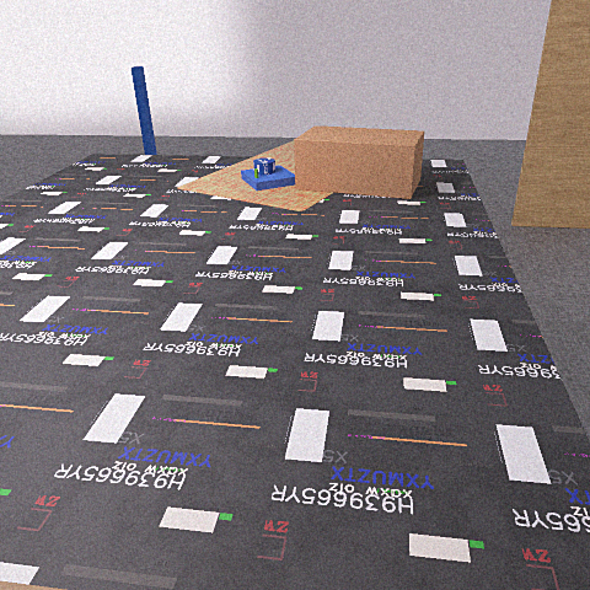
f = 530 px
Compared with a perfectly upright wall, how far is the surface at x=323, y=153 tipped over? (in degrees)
0
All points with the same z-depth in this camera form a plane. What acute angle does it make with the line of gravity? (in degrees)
29
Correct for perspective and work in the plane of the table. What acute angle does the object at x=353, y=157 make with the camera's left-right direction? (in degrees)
20
